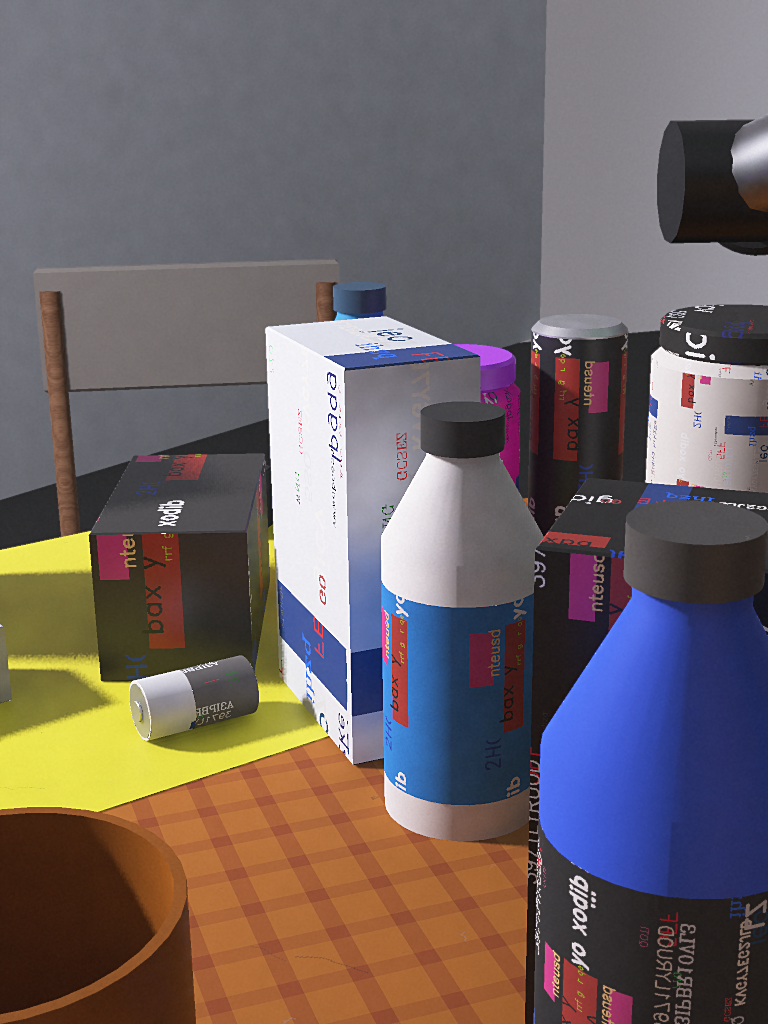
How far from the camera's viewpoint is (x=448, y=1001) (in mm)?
431

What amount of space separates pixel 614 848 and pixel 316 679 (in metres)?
0.314

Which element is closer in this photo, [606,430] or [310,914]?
[310,914]

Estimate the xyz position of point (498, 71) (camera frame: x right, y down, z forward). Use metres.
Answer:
(0.425, -1.635, 5.213)

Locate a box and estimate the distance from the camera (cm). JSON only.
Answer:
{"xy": [346, 499], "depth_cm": 53.7}

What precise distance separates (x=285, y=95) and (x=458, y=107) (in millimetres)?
935

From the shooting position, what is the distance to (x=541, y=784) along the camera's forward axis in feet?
1.053

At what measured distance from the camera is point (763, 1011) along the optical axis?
0.307m

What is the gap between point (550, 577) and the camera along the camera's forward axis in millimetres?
362

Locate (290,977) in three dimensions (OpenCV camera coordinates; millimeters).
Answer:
(-30, 147, 443)

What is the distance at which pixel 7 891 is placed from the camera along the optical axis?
0.363 metres

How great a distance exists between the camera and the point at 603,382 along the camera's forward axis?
2.498 feet

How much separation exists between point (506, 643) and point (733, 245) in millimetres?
568

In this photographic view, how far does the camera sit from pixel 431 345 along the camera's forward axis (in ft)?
1.836

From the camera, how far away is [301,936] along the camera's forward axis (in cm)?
46.4

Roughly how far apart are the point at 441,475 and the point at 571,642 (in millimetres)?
138

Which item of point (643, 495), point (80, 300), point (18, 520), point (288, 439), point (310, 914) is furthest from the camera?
point (18, 520)

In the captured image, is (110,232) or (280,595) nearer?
(280,595)

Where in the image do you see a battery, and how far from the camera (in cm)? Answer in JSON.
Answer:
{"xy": [193, 697], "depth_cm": 59.2}
